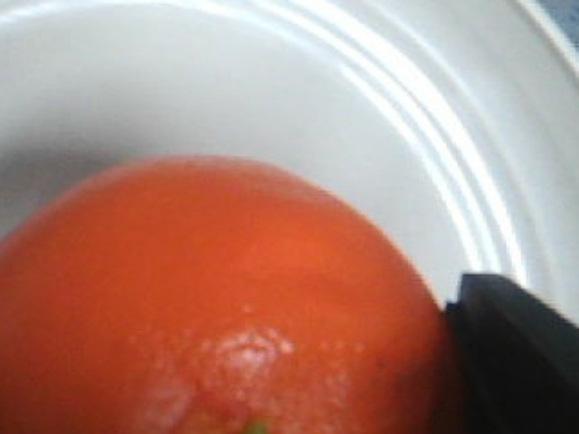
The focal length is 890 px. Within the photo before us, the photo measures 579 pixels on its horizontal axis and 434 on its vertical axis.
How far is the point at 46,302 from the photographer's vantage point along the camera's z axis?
0.304ft

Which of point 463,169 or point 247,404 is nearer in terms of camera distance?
point 247,404

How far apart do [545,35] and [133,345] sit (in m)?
0.12

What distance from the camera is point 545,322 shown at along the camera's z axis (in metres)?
0.10

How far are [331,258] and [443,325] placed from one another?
0.02 meters

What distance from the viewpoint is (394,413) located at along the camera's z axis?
97 mm

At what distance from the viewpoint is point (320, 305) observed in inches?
3.76

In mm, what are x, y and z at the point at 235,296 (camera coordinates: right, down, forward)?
(-6, 8, 92)

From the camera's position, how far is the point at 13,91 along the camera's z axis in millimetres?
161

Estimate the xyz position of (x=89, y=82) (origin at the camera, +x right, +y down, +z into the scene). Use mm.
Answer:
(-38, -26, 168)

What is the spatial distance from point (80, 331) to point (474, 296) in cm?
4.5

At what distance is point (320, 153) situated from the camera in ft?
0.61

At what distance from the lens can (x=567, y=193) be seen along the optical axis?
19.1 cm

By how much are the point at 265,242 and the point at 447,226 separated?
4.11 inches

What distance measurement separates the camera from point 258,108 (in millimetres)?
183

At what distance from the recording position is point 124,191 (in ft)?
0.34

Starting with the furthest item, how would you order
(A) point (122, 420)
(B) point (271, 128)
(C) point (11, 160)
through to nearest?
(B) point (271, 128) > (C) point (11, 160) > (A) point (122, 420)

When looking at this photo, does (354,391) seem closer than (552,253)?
Yes

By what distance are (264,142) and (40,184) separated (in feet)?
0.15

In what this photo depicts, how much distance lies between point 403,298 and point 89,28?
3.67 inches

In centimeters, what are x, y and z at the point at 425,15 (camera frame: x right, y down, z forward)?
(2.8, -4.1, 18.3)

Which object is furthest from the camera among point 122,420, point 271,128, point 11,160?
point 271,128

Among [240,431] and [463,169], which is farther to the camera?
[463,169]
